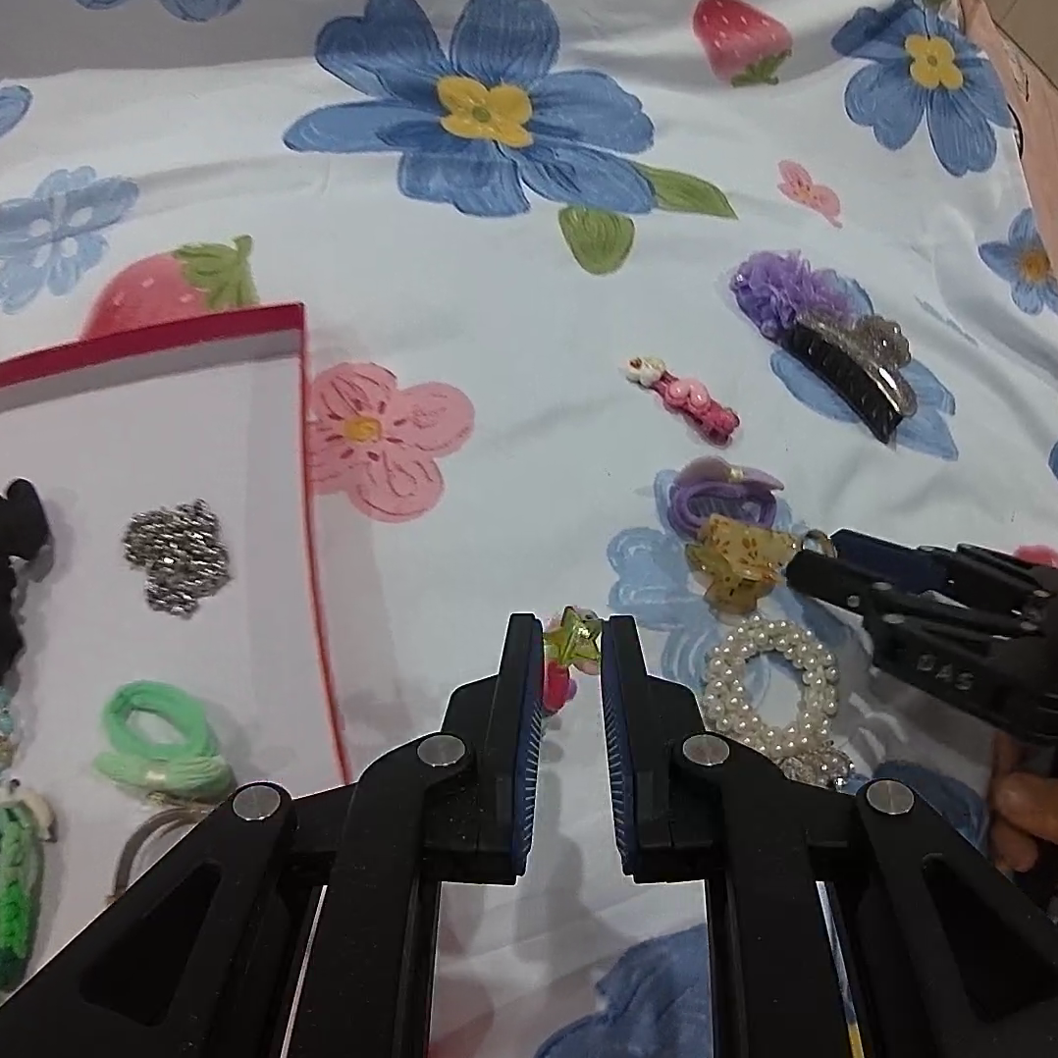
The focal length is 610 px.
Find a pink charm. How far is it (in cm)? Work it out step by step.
Pixel: (681, 396)
Endpoints: (634, 358), (733, 431)
Apparent size = sqrt((733 - 634)**2 + (431 - 358)**2) = 123 px
True size ~ 6.0 cm
Distance from the camera = focal length * true size / apparent size = 610 * 6.0 / 123 = 29.8 cm
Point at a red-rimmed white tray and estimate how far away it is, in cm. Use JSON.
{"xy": [119, 426], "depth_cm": 21.3}
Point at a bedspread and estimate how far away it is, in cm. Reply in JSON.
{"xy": [496, 103], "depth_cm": 39.5}
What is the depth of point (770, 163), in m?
0.497
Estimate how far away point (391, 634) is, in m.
0.196
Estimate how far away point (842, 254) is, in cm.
46.1
